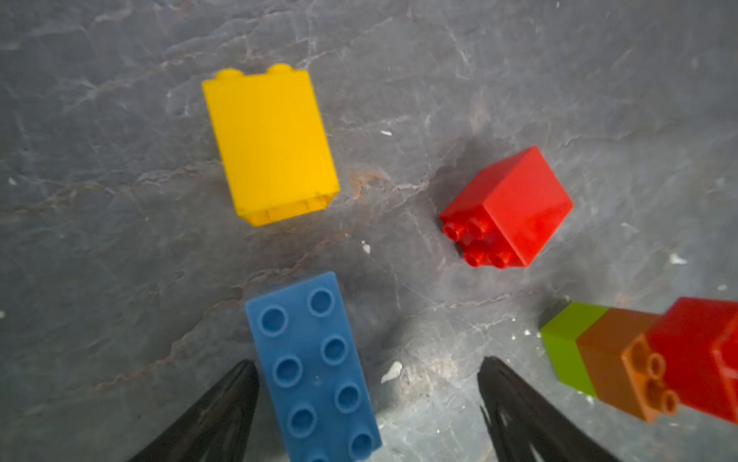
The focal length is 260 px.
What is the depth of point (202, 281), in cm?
10.0
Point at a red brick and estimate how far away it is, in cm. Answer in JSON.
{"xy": [511, 208], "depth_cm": 10.5}
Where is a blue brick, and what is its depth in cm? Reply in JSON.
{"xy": [314, 367], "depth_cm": 8.1}
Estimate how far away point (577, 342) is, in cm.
12.4
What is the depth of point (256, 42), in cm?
11.3
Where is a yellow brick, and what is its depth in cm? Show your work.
Location: (271, 144)
Edge pixels: (220, 154), (323, 126)
Apparent size = sqrt((323 - 220)^2 + (154 - 126)^2) = 107 px
True size: about 3.3 cm
Distance = focal length * true size / apparent size = 260 * 3.3 / 107 = 8.0 cm
